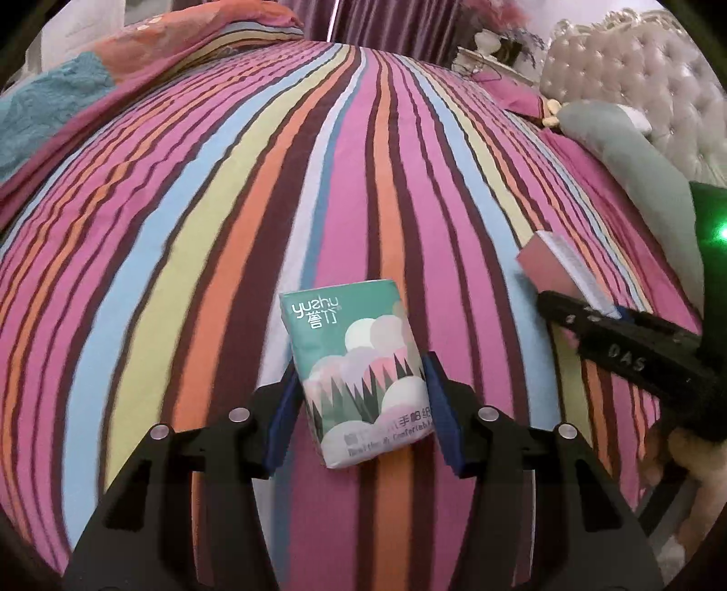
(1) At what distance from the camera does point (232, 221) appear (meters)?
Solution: It's 0.170 m away.
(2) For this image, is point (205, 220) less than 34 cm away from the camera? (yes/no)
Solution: yes
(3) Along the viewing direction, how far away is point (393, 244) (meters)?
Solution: That's 0.186 m.
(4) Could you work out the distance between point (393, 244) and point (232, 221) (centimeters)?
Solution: Around 11.1 cm, point to point.
